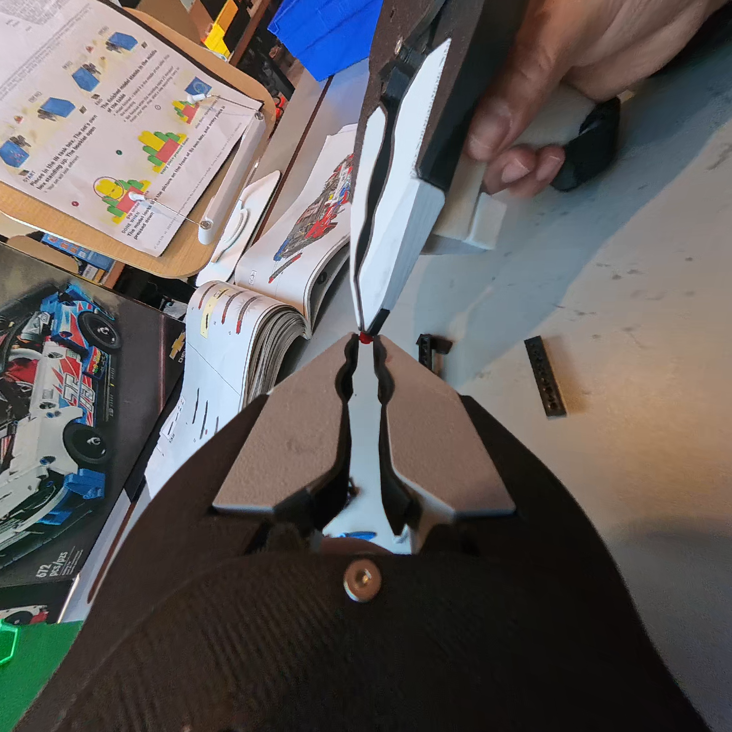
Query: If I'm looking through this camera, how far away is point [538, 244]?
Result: It's 178 millimeters away.
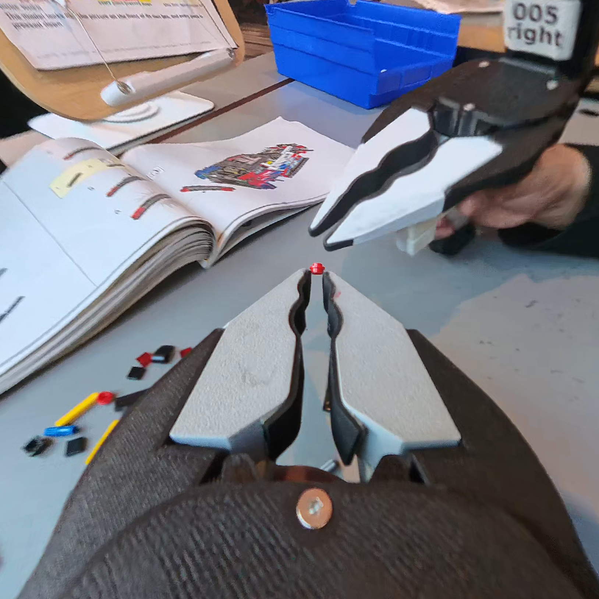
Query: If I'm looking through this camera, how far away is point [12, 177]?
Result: It's 283 millimeters away.
